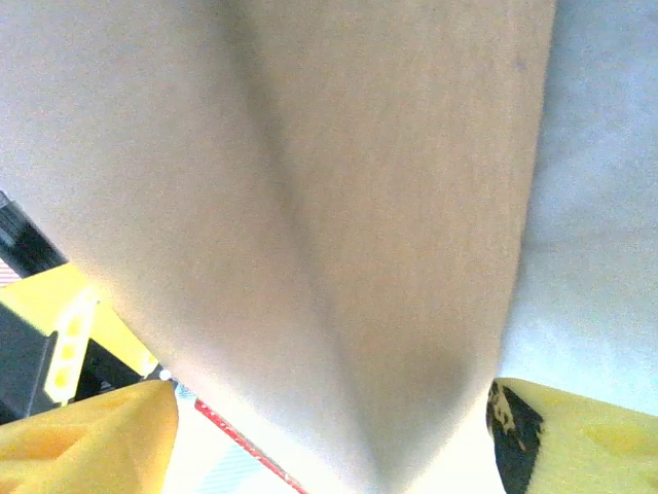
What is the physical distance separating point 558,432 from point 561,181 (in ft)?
0.145

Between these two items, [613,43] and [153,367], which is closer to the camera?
[613,43]

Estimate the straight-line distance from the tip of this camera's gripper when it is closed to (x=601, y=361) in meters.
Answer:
0.066

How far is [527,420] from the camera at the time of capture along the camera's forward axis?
2.98 inches

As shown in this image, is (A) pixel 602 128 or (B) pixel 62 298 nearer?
(A) pixel 602 128

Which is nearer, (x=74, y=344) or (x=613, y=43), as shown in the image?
(x=613, y=43)

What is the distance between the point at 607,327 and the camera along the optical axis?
9.0cm

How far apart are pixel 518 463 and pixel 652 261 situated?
0.046 metres

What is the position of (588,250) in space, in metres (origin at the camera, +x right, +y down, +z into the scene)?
(0.053, 0.000, 0.080)

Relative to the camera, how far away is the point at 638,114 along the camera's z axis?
0.060 m

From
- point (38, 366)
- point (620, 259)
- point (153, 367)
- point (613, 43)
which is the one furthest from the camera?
point (153, 367)

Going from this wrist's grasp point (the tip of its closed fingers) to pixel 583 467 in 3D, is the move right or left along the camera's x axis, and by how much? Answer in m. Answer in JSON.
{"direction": "right", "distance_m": 0.038}

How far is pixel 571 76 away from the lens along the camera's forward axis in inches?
2.46

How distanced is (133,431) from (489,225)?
0.079 meters

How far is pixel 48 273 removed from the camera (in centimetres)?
18.8

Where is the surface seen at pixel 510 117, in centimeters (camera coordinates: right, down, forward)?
(3.1, -2.2, 6.7)

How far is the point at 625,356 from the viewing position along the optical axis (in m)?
0.092

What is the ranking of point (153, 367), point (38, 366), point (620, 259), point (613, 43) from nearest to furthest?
point (613, 43), point (620, 259), point (38, 366), point (153, 367)

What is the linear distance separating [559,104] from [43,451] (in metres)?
0.108

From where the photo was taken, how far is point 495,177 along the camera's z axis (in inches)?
2.87

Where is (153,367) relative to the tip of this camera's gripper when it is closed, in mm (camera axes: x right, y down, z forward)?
(-110, 41, 162)

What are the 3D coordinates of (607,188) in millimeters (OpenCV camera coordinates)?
(49, -10, 70)

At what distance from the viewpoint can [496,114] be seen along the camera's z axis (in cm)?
6.6

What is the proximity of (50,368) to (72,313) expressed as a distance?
0.080 ft

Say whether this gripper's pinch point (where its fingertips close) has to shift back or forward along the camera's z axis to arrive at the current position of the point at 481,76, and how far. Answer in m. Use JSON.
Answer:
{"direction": "back", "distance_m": 0.032}

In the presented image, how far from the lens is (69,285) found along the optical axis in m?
0.184
